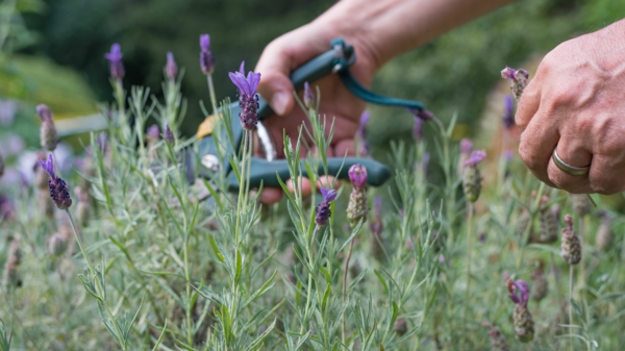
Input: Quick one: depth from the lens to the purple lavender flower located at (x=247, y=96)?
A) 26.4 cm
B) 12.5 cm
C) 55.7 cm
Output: C
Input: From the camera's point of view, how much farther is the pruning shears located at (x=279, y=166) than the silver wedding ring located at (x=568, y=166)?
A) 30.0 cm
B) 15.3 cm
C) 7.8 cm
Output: B
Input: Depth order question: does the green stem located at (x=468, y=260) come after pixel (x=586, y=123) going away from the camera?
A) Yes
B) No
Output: A
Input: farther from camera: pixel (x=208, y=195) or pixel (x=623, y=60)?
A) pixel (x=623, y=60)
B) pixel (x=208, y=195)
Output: B
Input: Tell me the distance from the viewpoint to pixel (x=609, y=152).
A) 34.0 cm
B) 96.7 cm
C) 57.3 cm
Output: C
